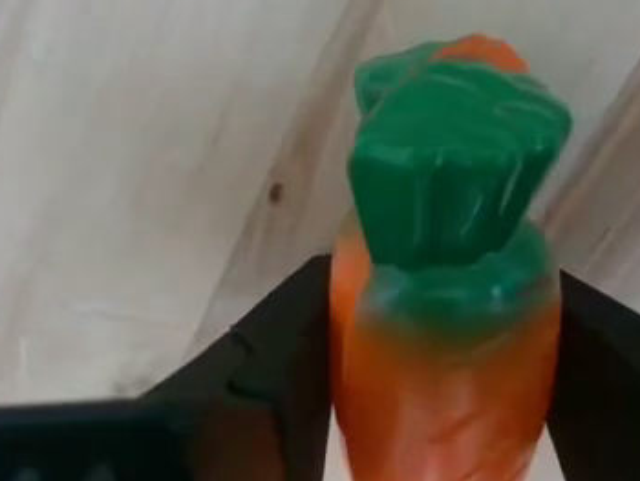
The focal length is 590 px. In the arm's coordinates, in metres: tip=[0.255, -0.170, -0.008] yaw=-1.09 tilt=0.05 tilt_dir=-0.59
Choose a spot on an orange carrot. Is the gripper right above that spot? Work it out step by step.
Orange carrot: pixel (443, 366)
Going straight down, the gripper lands at: (443, 292)
Offset right in the picture ~ -0.005 m
Offset up in the picture ~ 0.012 m (measured parallel to the ground, though from here the point appears below the landing spot)
Picture right, in the arm's axes = (cos(yaw), sin(yaw)) = (cos(-1.09), sin(-1.09)) = (0.462, -0.887)
Picture up, in the arm's axes = (-sin(yaw), cos(yaw)) = (0.887, 0.462)
Move = offset right * picture right + offset up * picture up = -0.005 * (0.462, -0.887) + 0.012 * (0.887, 0.462) = (0.008, 0.010) m
New position = tip + move = (0.255, -0.170) + (0.008, 0.010) = (0.263, -0.160) m
Distance to move = sqrt(0.008**2 + 0.010**2) = 0.013 m
Lined up (within 0.02 m)? 0.013 < 0.02, so yes
